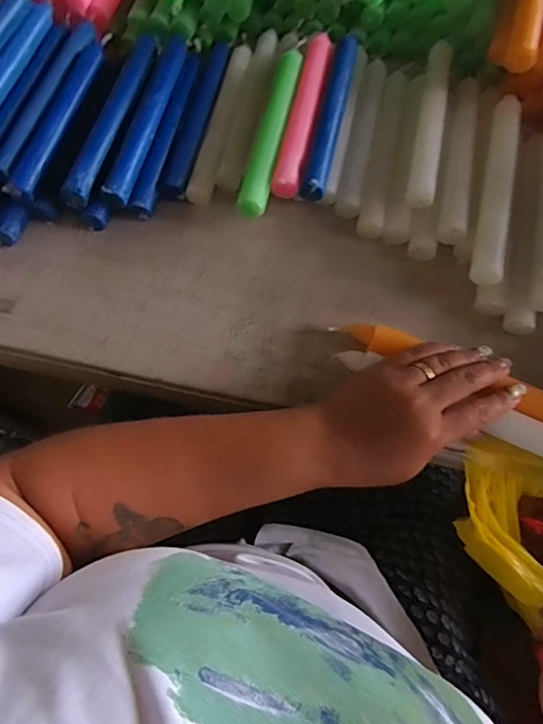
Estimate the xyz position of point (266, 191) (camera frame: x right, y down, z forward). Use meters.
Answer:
(-0.004, -0.139, 0.397)

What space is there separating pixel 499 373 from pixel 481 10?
0.359m

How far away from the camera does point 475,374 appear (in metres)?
0.323

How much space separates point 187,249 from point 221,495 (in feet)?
0.690

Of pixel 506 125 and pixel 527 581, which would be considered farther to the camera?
pixel 506 125

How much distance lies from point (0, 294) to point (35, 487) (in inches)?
7.81

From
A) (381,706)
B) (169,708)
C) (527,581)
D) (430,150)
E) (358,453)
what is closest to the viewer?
(169,708)

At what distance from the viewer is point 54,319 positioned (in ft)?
1.289

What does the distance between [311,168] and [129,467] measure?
0.278 metres

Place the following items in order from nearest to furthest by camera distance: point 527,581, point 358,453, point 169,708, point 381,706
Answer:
point 169,708 < point 381,706 < point 358,453 < point 527,581

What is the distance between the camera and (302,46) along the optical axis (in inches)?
18.84

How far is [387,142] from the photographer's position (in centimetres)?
44.6

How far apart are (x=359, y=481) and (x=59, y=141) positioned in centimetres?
38.5

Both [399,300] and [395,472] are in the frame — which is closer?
[395,472]

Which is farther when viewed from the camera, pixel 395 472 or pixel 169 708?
pixel 395 472

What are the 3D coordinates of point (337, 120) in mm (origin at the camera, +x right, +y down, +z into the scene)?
(58, -214, 432)

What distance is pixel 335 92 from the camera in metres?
0.443

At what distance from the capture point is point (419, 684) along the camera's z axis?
228mm

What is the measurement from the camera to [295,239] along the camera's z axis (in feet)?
1.360

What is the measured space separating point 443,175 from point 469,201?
0.035m

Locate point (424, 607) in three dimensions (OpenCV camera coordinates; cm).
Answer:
(12.7, 20.3, 40.2)

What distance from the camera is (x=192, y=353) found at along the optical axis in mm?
382

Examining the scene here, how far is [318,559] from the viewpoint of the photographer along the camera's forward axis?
1.212ft
